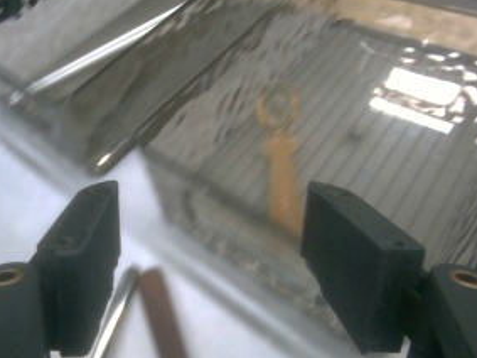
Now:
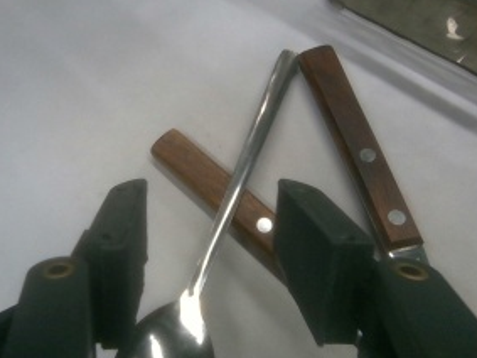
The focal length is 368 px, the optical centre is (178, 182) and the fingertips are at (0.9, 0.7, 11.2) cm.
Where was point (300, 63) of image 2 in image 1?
[140, 282]
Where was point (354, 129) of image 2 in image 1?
[172, 353]
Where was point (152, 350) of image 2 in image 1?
out of view
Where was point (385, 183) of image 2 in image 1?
out of view
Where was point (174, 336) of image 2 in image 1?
out of view
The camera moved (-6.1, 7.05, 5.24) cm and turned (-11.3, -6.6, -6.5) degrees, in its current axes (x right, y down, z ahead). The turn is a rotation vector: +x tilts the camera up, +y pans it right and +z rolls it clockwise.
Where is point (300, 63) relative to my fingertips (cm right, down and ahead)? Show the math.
In image 1: (140, 282)
Lens distortion: small
Without the rotation = (140, 282) rotated by (11.3, 6.6, 6.5) degrees = (176, 204)
Parallax in y = 204 − 63 = 141 px
Pixels from centre = 204 − 182 = 22 px
Depth = (focal length × move down − pixels from centre × move ahead) / parallax = (368 × 7.05 − 22 × 5.24) / 141 = (2594.4 − 115.28) / 141 = 2479.12 / 141 = 17.6 cm
Right of the camera = (x − centre x) × depth / focal length = (300 − 178) × 17.6 / 368 = 5.8 cm
Down from the camera = (y − centre y) × depth / focal length = (63 − 182) × 17.6 / 368 = -5.7 cm
From the fingertips = (right, down, depth) − fingertips = (5.8, -5.7, 17.6) − (0.9, 0.7, 11.2) = (4.9, -6.4, 6.4) cm
Would the fingertips close on that exact spot? no
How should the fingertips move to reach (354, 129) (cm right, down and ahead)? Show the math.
In image 1: (172, 353)
Lens distortion: small
Without the rotation = (172, 353) rotated by (11.3, 6.6, 6.5) degrees = (199, 272)
Parallax in x = 199 − 354 = -155 px
Pixels from centre = 199 − 178 = 21 px
Depth = (focal length × move right − pixels from centre × move ahead) / parallax = (368 × (-6.1) − 21 × 5.24) / (-155) = (-2244.8 − 110.04) / (-155) = -2354.84 / (-155) = 15.2 cm
Right of the camera = (x − centre x) × depth / focal length = (354 − 178) × 15.2 / 368 = 7.3 cm
Down from the camera = (y − centre y) × depth / focal length = (129 − 182) × 15.2 / 368 = -2.2 cm
From the fingertips = (right, down, depth) − fingertips = (7.3, -2.2, 15.2) − (0.9, 0.7, 11.2) = (6.4, -2.9, 4.0) cm
Would the fingertips close on that exact spot? no
